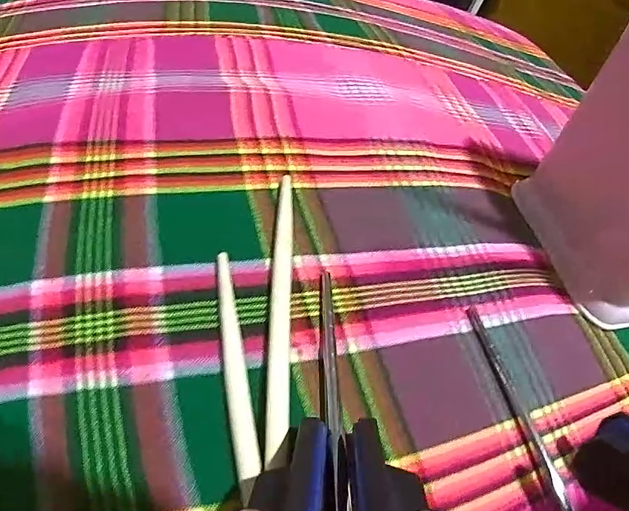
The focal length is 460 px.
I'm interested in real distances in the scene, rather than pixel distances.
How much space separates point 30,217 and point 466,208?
0.615 ft

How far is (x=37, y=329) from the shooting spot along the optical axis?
0.392ft

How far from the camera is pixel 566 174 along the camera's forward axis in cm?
20.6

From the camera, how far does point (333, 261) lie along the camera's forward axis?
0.167 meters

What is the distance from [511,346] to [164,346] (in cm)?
12.7

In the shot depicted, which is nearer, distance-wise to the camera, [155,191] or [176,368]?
[176,368]

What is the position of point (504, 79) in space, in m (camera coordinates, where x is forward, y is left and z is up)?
(0.365, -0.166, 0.163)

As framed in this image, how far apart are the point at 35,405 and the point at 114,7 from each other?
0.905 ft

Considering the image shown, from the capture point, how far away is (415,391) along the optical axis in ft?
0.462

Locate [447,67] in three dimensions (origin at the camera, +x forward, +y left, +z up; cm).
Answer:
(32.8, -10.1, 15.1)

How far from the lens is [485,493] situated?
4.84 inches

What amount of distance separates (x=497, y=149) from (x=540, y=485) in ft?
0.659

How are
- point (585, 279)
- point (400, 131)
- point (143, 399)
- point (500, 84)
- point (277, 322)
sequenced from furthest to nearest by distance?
point (500, 84)
point (400, 131)
point (585, 279)
point (277, 322)
point (143, 399)

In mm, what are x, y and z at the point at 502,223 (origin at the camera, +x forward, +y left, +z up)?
(212, -92, 17)

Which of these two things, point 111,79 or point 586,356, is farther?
point 111,79

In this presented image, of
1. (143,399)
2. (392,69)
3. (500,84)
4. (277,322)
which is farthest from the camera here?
(500,84)

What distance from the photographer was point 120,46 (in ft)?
0.748

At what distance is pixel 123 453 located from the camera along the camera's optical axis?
106mm

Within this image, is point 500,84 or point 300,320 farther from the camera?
point 500,84

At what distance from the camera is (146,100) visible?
0.654 feet

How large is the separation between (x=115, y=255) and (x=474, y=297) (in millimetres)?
136

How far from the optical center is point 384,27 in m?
0.348

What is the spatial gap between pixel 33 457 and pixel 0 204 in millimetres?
96
